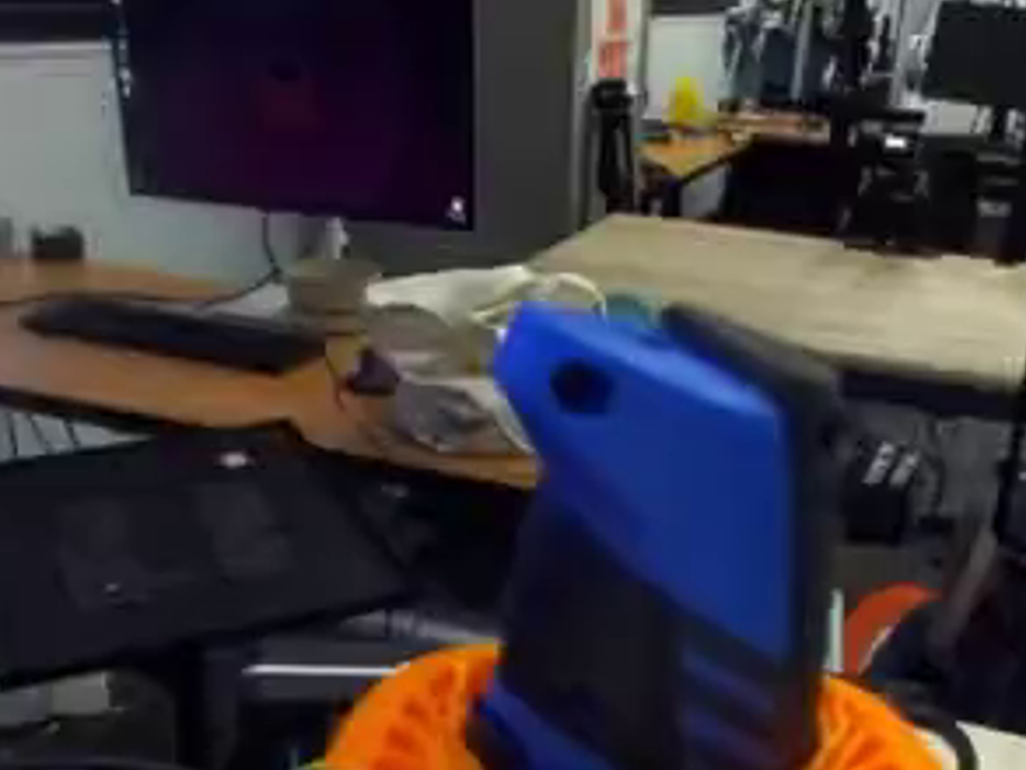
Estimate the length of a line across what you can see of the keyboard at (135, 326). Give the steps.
True span: about 38.7 cm
Endpoints: (34, 311), (322, 354)
Apparent span = sqrt((322 - 34)^2 + (354 - 311)^2) = 291 px
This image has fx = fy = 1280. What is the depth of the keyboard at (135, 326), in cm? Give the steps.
Depth = focal length * true span / apparent span = 1280 * 38.7 / 291 = 170.2 cm
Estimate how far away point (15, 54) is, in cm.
204.1
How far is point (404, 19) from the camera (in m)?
1.60
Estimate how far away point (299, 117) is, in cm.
172.2
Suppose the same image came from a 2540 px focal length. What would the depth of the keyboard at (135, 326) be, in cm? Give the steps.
Depth = focal length * true span / apparent span = 2540 * 38.7 / 291 = 337.8 cm
